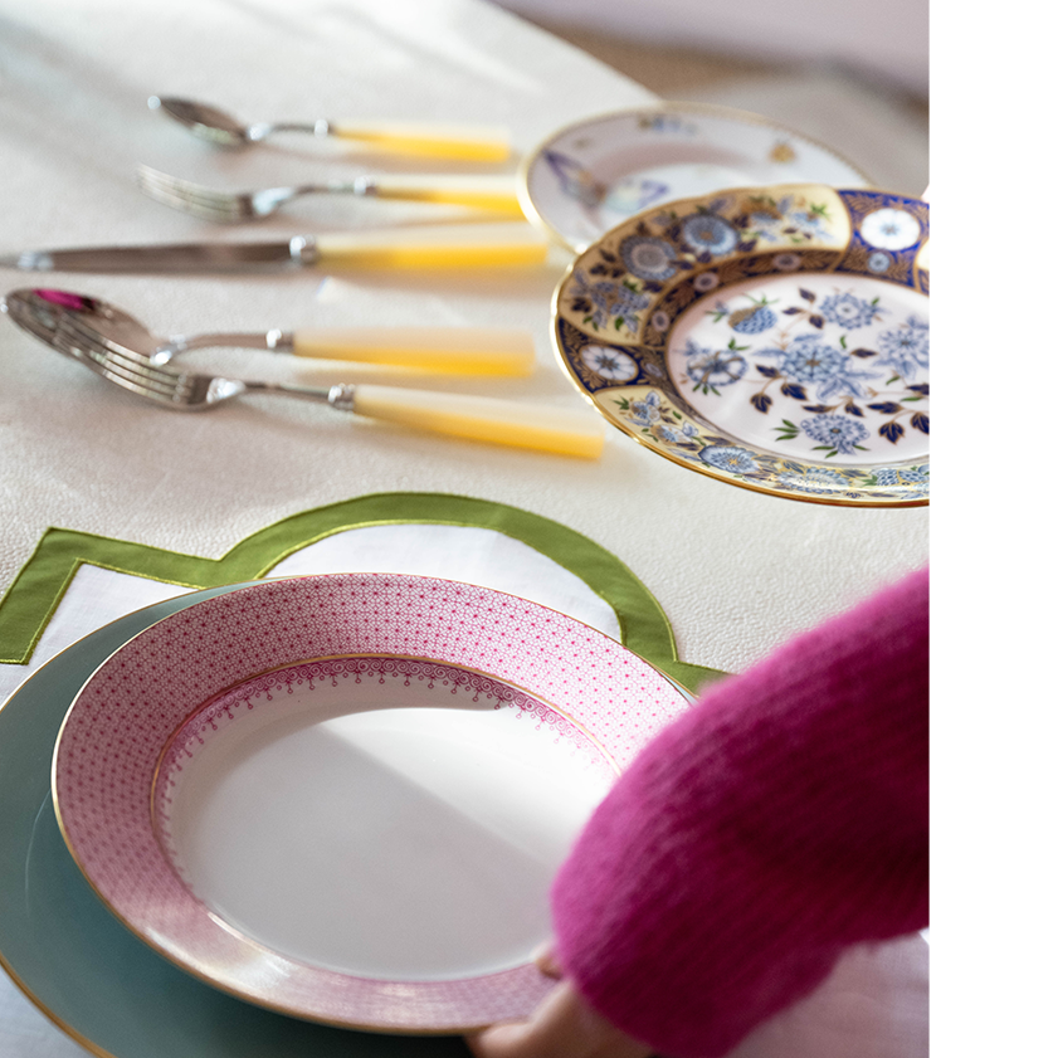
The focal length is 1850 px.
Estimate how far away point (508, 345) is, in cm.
84.4
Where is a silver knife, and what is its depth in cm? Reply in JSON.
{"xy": [306, 253], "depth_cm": 92.4}
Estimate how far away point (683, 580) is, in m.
0.746
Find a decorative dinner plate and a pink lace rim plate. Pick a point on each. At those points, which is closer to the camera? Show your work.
Decorative dinner plate: pixel (189, 1009), depth ≈ 54.7 cm
Pink lace rim plate: pixel (289, 662), depth ≈ 63.3 cm
Depths: 54.7 < 63.3
Closer: decorative dinner plate
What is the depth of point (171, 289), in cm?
90.6
